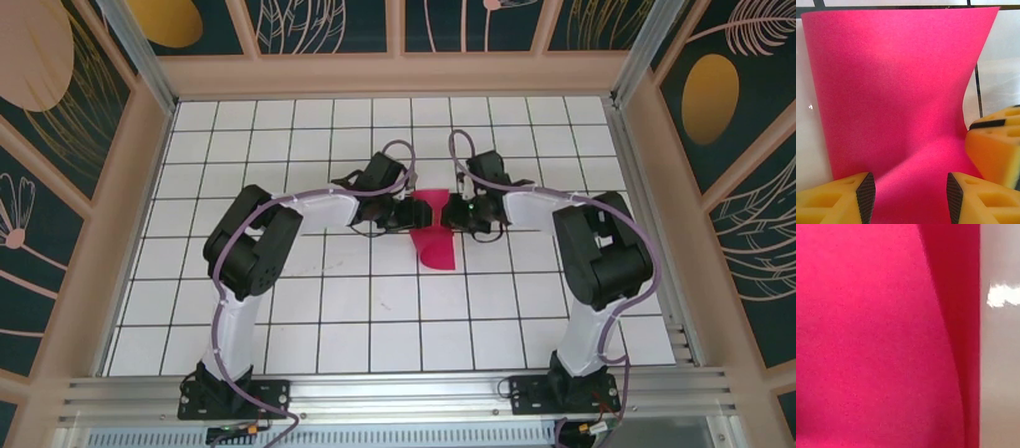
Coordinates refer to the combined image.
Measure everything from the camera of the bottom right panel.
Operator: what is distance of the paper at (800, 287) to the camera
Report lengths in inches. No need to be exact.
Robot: 4 in
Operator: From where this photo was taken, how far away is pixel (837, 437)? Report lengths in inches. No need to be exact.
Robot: 4 in
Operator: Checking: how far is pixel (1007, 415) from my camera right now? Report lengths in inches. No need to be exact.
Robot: 4 in
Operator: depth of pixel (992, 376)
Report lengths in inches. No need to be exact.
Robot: 4 in
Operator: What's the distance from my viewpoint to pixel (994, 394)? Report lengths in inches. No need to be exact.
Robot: 4 in
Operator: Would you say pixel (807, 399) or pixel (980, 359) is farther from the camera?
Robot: pixel (807, 399)
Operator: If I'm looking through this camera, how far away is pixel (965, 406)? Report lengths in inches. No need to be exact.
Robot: 4 in
